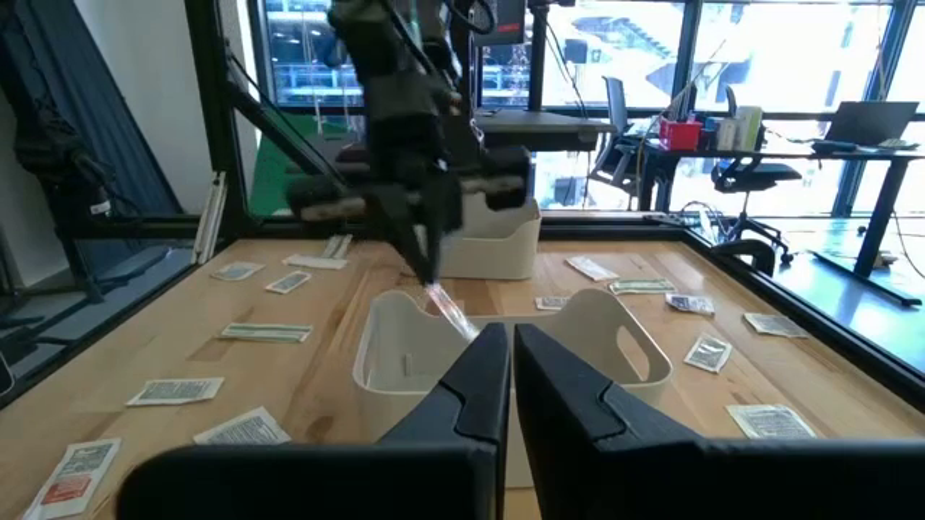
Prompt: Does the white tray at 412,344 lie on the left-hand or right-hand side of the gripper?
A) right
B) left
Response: B)

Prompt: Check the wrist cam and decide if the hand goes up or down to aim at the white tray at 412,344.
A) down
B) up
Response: A)

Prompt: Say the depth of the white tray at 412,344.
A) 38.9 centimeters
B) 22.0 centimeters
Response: A)

